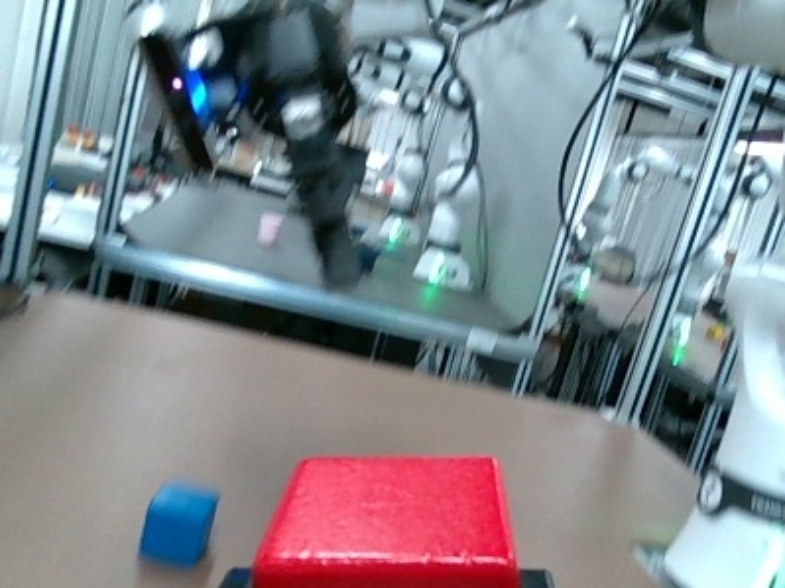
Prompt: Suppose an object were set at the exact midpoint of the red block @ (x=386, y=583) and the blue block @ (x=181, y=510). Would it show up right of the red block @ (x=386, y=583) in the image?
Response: no

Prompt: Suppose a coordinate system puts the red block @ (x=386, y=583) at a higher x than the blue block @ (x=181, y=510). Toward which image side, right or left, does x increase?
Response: right

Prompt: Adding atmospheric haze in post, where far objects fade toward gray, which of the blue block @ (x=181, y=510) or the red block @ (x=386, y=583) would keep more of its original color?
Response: the red block

